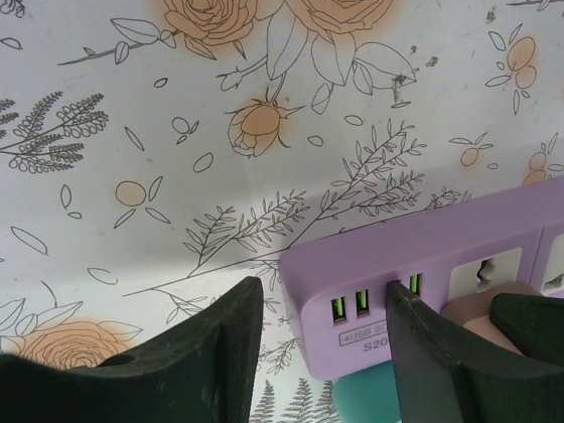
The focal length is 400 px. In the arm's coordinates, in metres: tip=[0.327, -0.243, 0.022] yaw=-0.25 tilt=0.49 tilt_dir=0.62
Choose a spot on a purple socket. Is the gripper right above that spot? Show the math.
Purple socket: at (353, 267)
Where the gripper would land: (321, 287)
Gap right in the picture ≈ 0.011 m
Gap up in the picture ≈ 0.009 m
Picture right, in the arm's axes = (cos(yaw), sin(yaw)) = (cos(-0.25), sin(-0.25)) = (0.969, -0.247)
Picture up, in the arm's axes = (-sin(yaw), cos(yaw)) = (0.247, 0.969)
Move = gap right × picture right + gap up × picture up = 0.011 × (0.969, -0.247) + 0.009 × (0.247, 0.969) = (0.013, 0.006) m
Goal = tip + move = (0.327, -0.243) + (0.013, 0.006) = (0.340, -0.237) m
Distance to move = √(0.013² + 0.006²) = 0.014 m
Lined up (within 0.02 m)? 0.014 < 0.02, so yes
